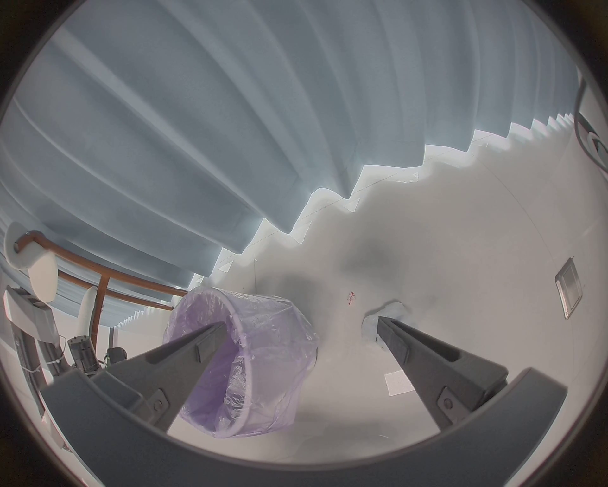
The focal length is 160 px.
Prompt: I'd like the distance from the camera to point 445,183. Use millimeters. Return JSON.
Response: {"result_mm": 330}

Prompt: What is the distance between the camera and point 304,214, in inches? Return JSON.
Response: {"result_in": 20.9}

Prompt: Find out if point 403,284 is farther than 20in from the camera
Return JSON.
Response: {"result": false}

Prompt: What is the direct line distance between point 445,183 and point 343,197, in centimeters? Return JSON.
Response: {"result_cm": 28.6}

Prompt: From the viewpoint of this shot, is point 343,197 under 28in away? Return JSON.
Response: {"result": true}

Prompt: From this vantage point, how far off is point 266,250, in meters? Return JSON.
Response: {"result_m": 0.552}

